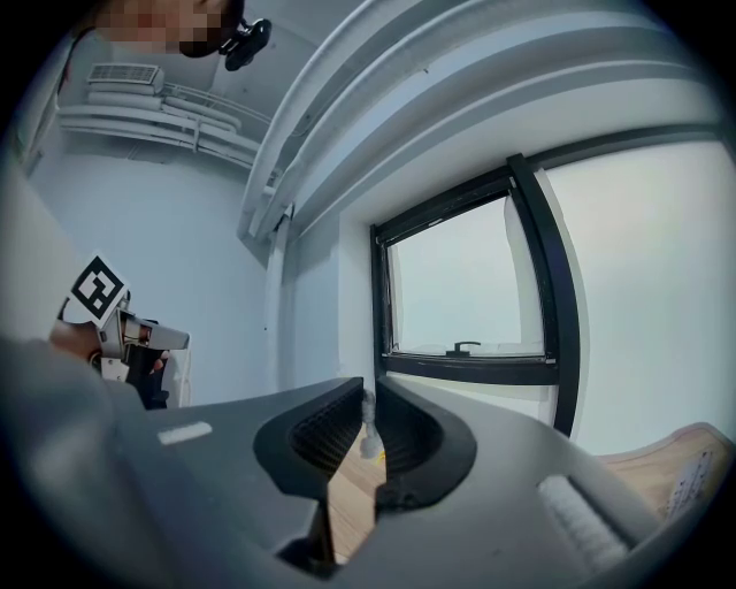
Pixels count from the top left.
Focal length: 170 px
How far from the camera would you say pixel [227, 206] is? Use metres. Around 1.364 metres.
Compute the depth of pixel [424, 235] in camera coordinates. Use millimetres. Looks like 925 millimetres.
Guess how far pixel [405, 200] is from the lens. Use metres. Somewhere near 0.895 metres.
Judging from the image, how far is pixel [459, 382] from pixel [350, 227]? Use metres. Straight line: 1.034 metres.
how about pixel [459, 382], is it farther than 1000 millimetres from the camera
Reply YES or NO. NO.
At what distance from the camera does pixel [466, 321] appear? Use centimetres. Maybe 74.8 centimetres.
